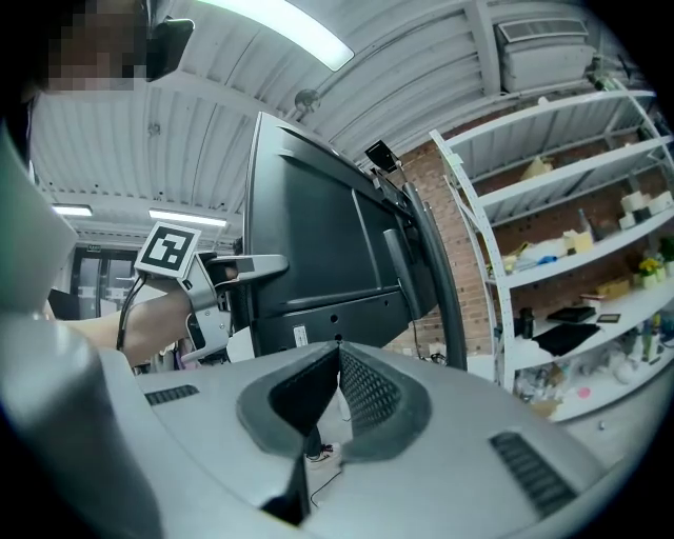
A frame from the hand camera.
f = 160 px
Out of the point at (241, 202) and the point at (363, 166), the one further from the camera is the point at (241, 202).
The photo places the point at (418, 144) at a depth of 1.39 m.
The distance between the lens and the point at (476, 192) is 1.05 m.
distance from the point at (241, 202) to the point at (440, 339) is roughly 3.34 m
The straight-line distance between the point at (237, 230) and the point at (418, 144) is 3.64 m.
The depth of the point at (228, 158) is 1.48 m.
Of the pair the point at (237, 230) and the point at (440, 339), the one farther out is the point at (237, 230).
